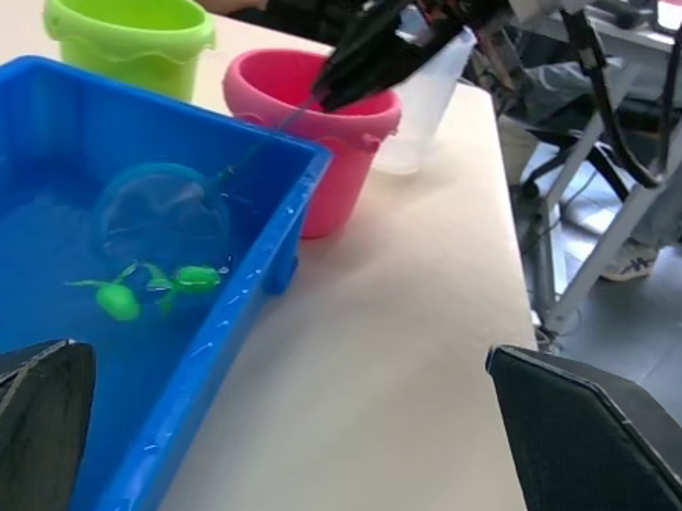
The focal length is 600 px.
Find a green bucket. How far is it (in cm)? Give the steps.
Pixel: (144, 37)
Edges: (46, 3), (199, 54)
Apparent size = √((199 - 46)² + (54 - 3)²) = 161 px
Physical size ≈ 9.9 cm
Depth = focal length · physical size / apparent size = 600 · 9.9 / 161 = 36.9 cm
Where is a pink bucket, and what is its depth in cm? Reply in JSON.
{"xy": [366, 125], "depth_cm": 29.5}
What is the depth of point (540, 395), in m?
0.085
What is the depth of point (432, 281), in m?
0.370
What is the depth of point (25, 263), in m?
0.286
